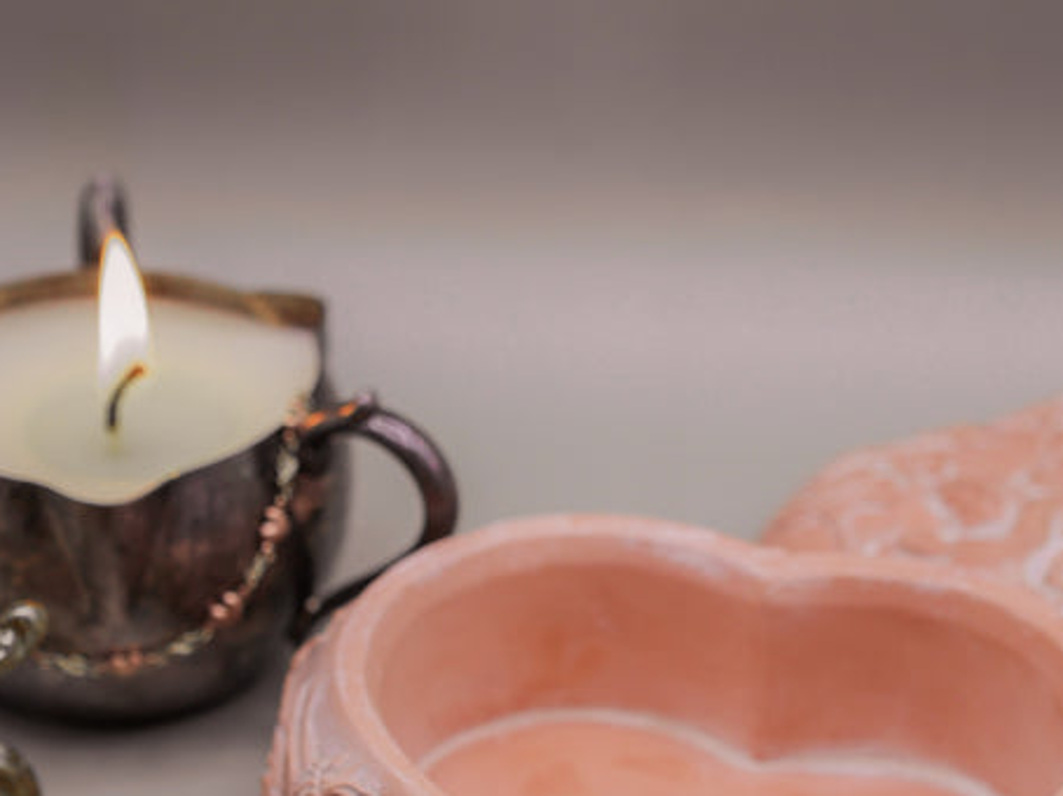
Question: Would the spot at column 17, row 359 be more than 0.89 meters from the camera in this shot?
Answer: no

